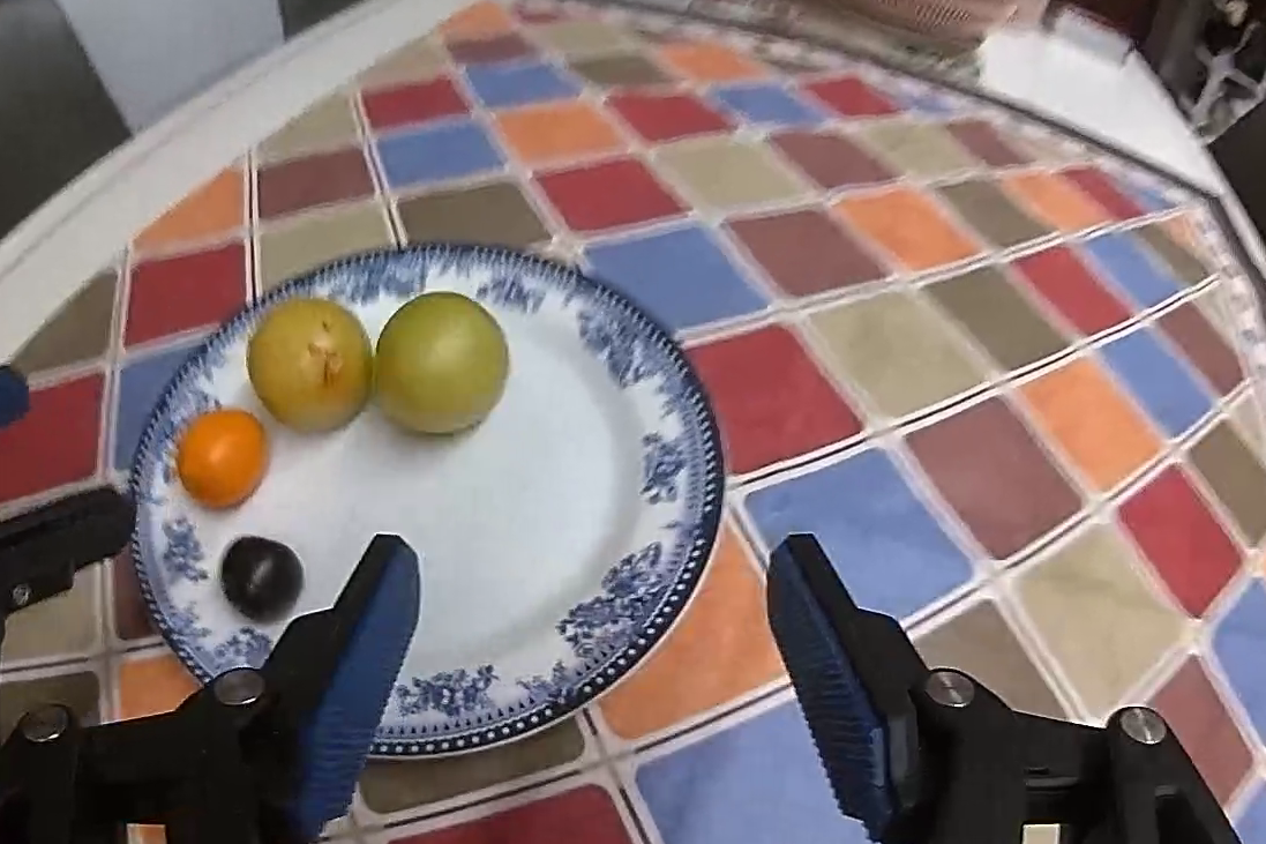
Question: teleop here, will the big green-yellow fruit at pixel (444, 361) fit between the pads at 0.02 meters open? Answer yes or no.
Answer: No

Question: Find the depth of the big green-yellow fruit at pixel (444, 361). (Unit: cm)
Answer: Roughly 23.0 centimeters from the viewpoint.

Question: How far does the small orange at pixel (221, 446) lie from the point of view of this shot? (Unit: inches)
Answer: Estimated at 8.5 inches.

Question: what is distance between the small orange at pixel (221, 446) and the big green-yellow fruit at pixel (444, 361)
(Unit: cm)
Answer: roughly 8.4 centimeters

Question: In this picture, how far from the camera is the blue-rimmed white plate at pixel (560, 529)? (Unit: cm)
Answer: I'd estimate 23.1 centimeters.

